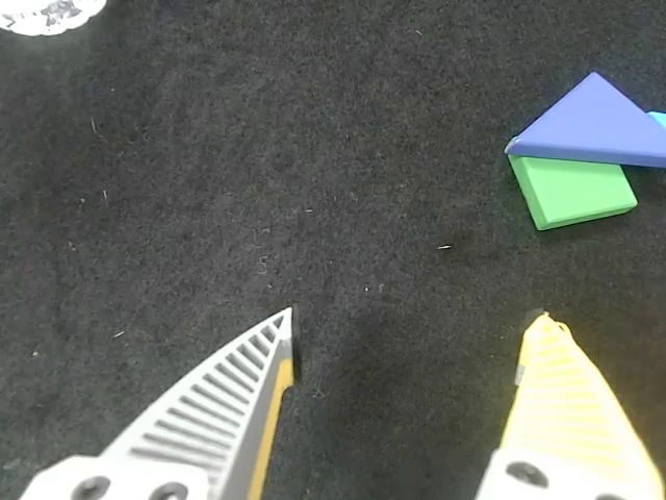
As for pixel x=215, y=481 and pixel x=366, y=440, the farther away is pixel x=366, y=440.
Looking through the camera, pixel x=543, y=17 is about 0.199 m away.
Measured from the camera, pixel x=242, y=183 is 0.174 m away.
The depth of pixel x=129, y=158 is 0.176 m.
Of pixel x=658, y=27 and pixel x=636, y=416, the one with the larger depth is pixel x=658, y=27.
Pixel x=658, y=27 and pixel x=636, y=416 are 0.160 m apart.
